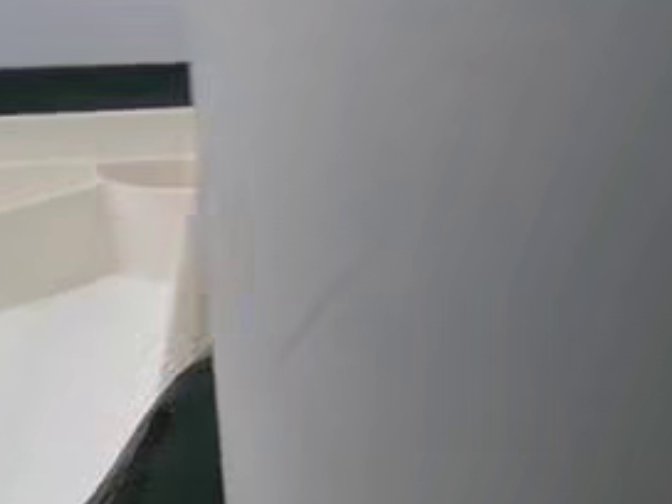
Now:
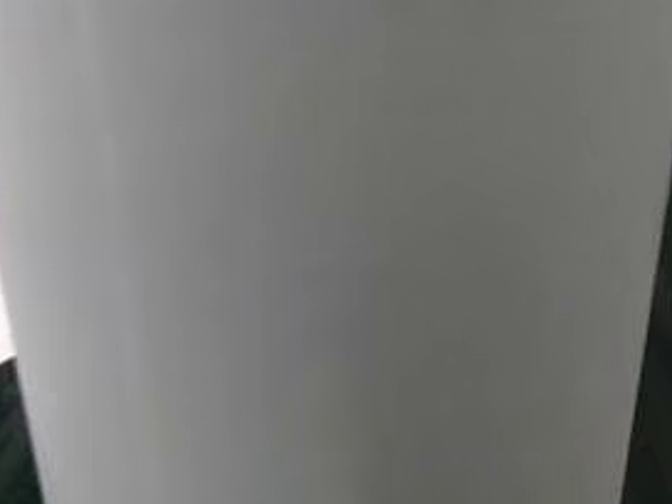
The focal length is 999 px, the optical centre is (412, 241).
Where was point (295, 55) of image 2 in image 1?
out of view
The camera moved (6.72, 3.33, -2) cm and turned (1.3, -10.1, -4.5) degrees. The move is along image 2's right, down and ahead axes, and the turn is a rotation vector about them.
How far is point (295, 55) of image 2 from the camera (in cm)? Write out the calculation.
Match in image 1: out of view, so can't triangulate
Estimated depth ~ 4.7 cm
